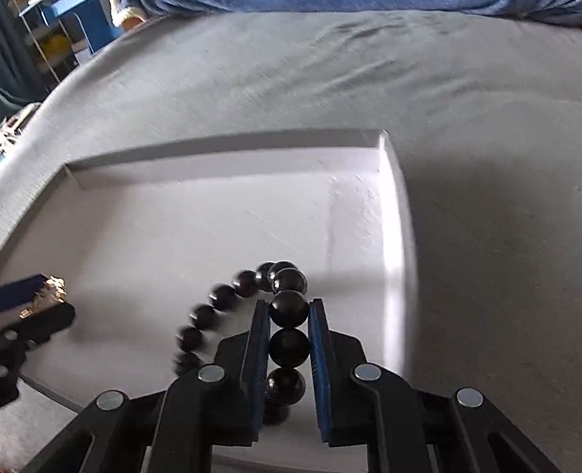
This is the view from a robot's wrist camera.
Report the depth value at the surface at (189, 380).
approx. 0.070 metres
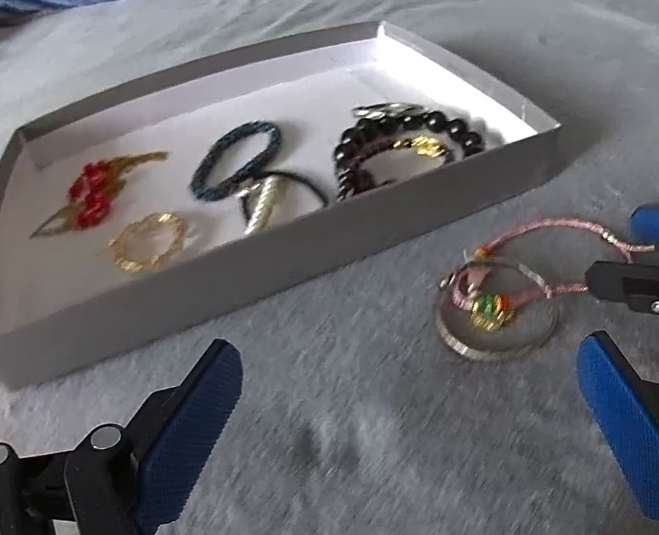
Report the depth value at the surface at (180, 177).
approx. 0.248 metres
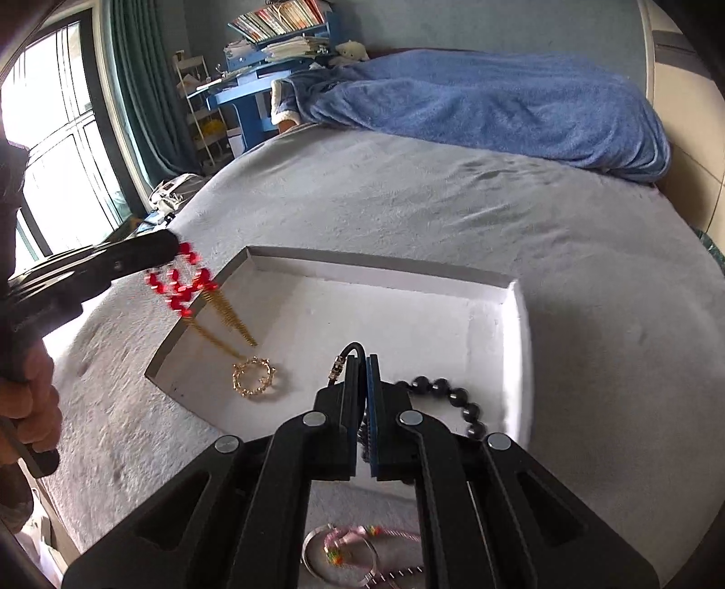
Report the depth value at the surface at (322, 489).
approx. 0.155 metres
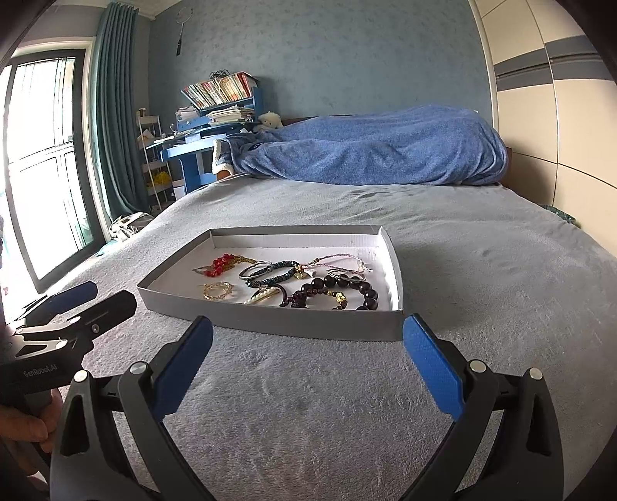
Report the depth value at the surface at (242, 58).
approx. 1.425 metres
